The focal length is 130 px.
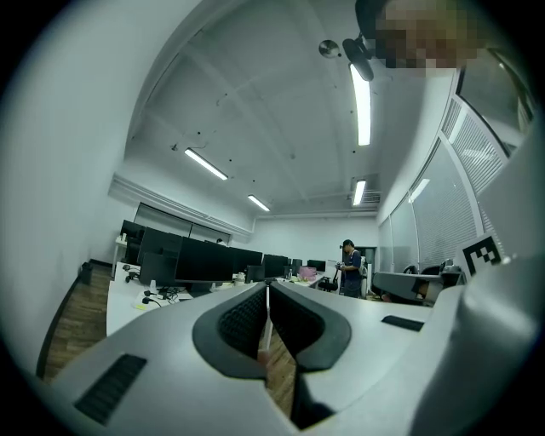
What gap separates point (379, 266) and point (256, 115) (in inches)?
197.49

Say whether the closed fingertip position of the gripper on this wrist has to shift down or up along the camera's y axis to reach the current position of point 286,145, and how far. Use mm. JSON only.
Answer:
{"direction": "up", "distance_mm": 1718}

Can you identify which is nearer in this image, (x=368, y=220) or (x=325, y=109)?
(x=325, y=109)

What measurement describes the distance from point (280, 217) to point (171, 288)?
4.696 metres

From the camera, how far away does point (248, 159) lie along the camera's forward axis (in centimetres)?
313.2

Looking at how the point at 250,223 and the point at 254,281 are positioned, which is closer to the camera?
the point at 254,281

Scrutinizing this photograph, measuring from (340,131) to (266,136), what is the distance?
1.526 m

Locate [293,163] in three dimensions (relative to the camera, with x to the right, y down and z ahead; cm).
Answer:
(57.3, -145.9, 315.9)

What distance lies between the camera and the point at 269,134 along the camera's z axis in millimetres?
2340

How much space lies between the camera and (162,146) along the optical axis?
2.500m

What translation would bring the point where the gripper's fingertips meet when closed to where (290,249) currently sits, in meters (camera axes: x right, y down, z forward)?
(0.726, 1.104, 4.619)

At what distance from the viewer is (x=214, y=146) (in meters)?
2.722

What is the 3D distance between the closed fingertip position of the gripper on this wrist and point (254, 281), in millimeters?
1806

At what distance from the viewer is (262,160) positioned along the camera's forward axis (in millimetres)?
3135

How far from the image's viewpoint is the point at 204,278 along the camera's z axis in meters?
0.898

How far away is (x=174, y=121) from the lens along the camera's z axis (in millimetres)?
1957

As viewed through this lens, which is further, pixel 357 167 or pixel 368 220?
pixel 368 220

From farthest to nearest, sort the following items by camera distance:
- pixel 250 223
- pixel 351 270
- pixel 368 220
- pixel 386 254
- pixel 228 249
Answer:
pixel 250 223
pixel 368 220
pixel 386 254
pixel 351 270
pixel 228 249

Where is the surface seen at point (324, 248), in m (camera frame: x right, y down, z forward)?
(1.837, 1.014, 4.245)

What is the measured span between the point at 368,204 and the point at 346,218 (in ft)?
2.996

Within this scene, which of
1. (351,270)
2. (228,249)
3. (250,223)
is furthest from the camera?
(250,223)

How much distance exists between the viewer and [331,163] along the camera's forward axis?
3.001m

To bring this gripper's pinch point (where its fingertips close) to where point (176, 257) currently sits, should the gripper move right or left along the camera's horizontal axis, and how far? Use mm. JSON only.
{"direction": "left", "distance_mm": 847}

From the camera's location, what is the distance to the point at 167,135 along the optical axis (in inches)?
88.10

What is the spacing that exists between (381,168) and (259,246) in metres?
5.054

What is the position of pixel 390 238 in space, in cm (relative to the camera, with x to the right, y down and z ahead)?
(286.7, 47.4, 243.1)

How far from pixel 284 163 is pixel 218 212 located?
2753 millimetres
